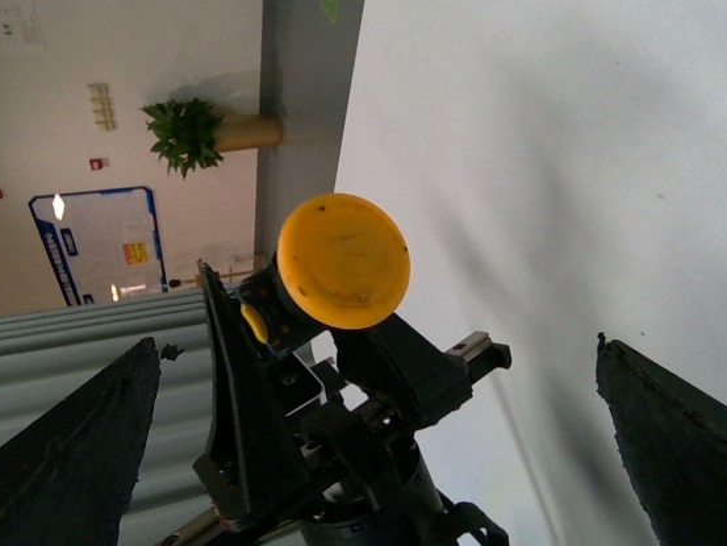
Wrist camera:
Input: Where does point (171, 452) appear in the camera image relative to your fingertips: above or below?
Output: Below.
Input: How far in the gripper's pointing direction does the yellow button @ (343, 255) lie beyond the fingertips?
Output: About 4 cm.
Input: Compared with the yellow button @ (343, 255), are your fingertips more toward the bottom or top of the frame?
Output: Bottom.
